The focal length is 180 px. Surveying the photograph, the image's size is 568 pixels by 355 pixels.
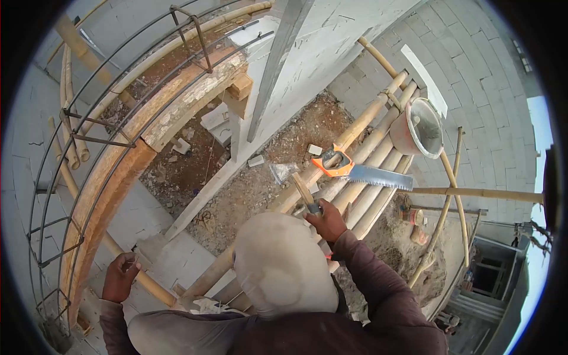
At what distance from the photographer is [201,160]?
2.287 metres

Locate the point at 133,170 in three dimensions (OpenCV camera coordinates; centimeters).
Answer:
(-26.1, -3.6, 24.6)

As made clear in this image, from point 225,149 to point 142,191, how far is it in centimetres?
130.0

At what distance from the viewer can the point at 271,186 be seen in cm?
268.5

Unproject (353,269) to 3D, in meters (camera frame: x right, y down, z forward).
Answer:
(0.172, 0.183, 0.372)

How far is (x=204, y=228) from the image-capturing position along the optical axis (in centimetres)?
229.6

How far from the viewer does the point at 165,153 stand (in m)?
2.096

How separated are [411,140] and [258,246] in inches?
29.76

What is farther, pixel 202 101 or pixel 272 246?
pixel 202 101

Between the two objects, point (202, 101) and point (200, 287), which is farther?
point (200, 287)

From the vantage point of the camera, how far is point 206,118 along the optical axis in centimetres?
190.4

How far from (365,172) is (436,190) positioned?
4.035 feet

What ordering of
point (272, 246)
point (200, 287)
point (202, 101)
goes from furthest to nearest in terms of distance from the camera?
1. point (200, 287)
2. point (202, 101)
3. point (272, 246)

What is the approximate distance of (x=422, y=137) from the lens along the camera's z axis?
2.377ft

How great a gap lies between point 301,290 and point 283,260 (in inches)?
2.71

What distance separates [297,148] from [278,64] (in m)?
2.360

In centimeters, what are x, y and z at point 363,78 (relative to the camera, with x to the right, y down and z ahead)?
(118.4, -159.0, 202.2)

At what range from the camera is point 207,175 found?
2383 millimetres

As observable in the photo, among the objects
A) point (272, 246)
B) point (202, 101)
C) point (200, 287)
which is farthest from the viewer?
point (200, 287)

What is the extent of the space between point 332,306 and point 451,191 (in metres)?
1.735

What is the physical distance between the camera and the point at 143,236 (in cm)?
124.9

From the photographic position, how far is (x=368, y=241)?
3.070 m
